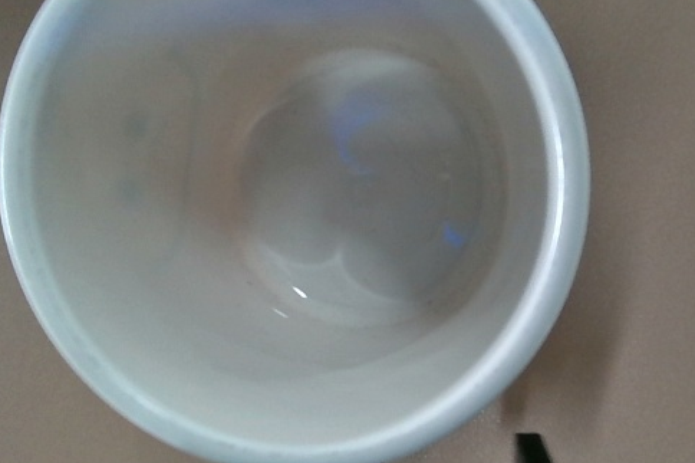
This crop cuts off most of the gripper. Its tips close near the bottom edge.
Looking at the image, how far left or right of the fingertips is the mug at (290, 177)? 3.2 cm left.
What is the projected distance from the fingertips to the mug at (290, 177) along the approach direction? Roughly 1.7 cm.
